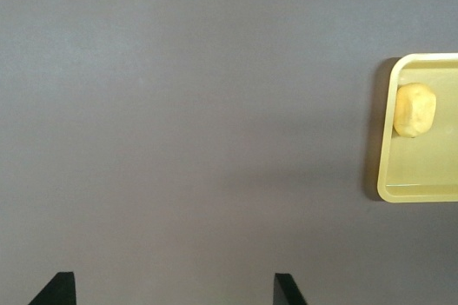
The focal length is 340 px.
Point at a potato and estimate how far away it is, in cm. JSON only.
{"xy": [414, 110], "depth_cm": 55.4}
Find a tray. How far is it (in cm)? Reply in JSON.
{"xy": [428, 169], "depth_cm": 61.2}
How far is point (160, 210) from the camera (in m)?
0.628
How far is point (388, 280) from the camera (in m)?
0.660
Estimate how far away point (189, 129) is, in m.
0.592
